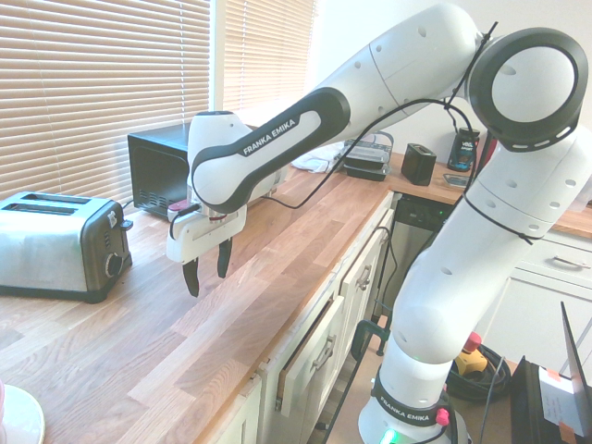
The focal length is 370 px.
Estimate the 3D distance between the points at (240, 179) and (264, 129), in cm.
7.7
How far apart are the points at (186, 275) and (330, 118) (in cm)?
42.1
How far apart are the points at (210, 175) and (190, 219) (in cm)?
15.4
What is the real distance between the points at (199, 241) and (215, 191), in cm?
17.8
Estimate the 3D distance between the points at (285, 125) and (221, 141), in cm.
17.6
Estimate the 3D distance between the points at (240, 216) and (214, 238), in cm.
8.5
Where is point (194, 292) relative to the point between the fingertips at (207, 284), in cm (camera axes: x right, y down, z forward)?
-1.4, 0.8, -4.8
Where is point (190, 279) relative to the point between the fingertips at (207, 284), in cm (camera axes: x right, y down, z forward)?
-1.9, -1.9, -6.1
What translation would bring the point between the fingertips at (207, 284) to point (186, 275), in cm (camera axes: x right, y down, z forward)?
-2.6, -2.8, -6.2
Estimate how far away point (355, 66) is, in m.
0.464
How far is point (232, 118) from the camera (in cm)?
61.1
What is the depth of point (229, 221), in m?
0.737
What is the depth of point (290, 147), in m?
0.479
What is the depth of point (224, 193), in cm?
51.7
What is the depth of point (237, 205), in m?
0.532
